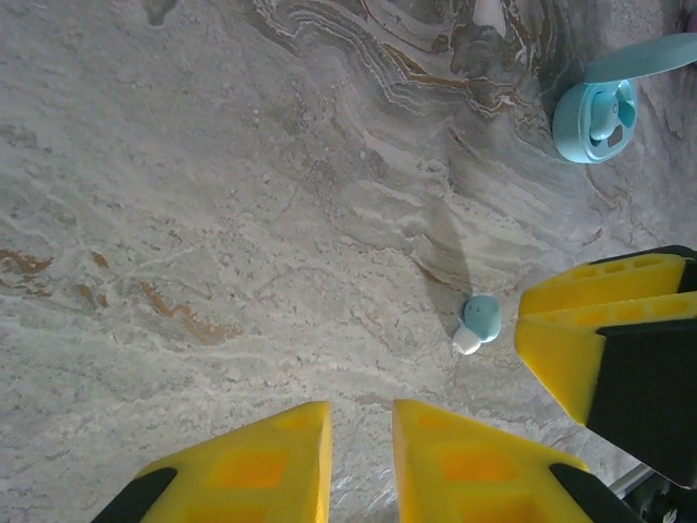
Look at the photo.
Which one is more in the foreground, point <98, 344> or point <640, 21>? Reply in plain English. Comparing point <98, 344> and point <640, 21>, the smaller distance from the camera belongs to point <98, 344>.
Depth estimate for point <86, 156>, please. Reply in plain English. The camera sees point <86, 156> at a depth of 10.5 centimeters.
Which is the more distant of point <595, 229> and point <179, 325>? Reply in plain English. Of point <595, 229> and point <179, 325>, the more remote from the camera is point <595, 229>.
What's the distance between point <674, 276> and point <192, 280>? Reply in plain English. A straight line from point <674, 276> to point <192, 280> would be 17.8 centimeters long.
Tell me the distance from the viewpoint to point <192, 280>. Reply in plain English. In camera coordinates, point <192, 280> has a depth of 12.4 centimeters.
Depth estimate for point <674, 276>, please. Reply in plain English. In this image, the depth of point <674, 276> is roughly 16.6 centimeters.
